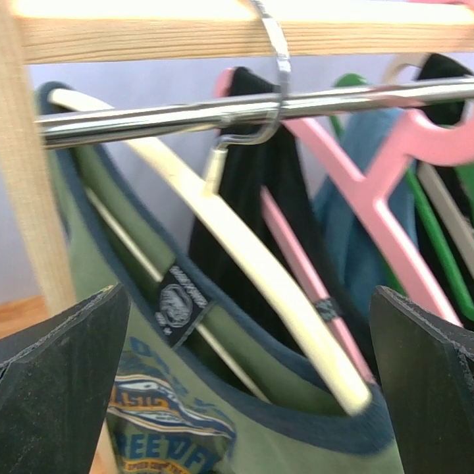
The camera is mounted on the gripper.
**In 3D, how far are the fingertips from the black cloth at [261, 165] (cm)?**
About 21.2 cm

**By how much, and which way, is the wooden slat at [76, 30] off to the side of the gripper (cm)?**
Left 4.1 cm

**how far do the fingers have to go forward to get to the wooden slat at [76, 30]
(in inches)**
About 0.9 in

